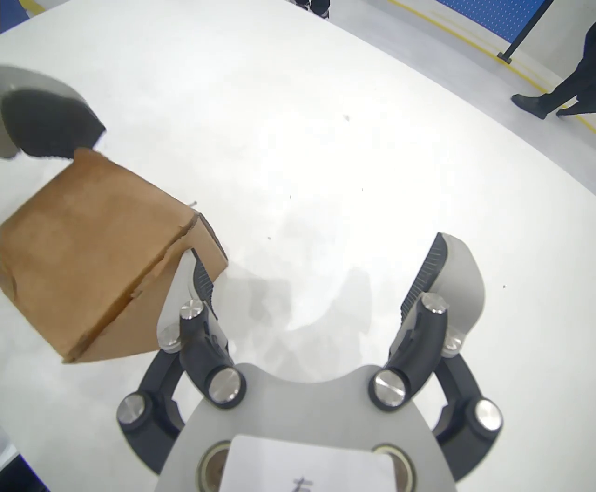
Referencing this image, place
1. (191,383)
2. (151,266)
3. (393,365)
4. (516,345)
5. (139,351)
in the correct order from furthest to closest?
(516,345) → (191,383) → (139,351) → (151,266) → (393,365)

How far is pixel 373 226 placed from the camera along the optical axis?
0.222 meters

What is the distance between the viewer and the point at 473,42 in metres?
1.955

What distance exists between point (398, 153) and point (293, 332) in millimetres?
232

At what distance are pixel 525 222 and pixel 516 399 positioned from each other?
19.3cm

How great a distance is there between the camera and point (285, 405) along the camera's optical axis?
53mm

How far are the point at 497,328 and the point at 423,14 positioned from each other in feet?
9.913

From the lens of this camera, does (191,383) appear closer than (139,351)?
No

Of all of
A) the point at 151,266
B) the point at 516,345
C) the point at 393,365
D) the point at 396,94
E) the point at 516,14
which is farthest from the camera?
the point at 516,14

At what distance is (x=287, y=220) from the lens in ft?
0.687

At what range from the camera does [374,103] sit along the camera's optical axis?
0.983 feet

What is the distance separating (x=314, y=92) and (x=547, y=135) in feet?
7.297

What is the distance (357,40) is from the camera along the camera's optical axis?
36.0 cm

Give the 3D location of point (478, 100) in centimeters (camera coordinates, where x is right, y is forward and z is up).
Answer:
(122.7, 154.6, 95.4)

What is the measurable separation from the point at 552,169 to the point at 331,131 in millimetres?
327

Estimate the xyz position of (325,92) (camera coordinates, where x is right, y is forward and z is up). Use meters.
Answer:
(0.026, 0.294, 0.189)

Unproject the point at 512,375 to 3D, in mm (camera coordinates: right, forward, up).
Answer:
(178, 182, -123)

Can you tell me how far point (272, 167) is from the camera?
0.759ft

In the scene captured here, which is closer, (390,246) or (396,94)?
(390,246)

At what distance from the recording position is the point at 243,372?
58mm

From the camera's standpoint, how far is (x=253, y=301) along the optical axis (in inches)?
6.89

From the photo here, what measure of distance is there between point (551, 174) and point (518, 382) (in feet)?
0.956

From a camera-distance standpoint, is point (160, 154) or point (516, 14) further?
point (516, 14)
